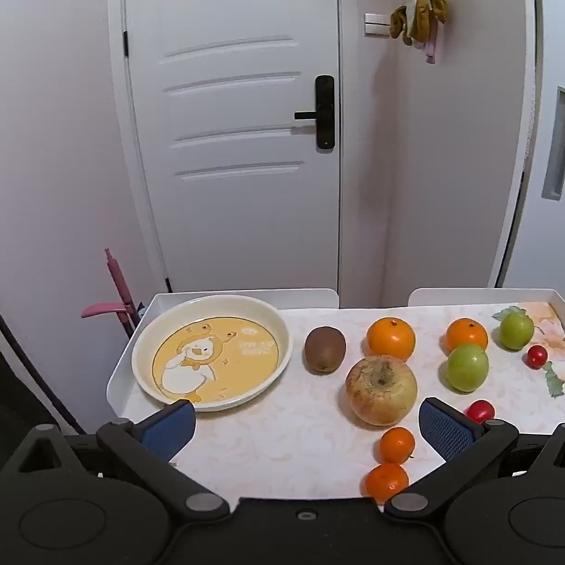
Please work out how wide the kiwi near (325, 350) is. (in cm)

I'd say 5.1 centimeters.

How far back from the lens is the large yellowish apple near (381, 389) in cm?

Approximately 32.9 centimeters.

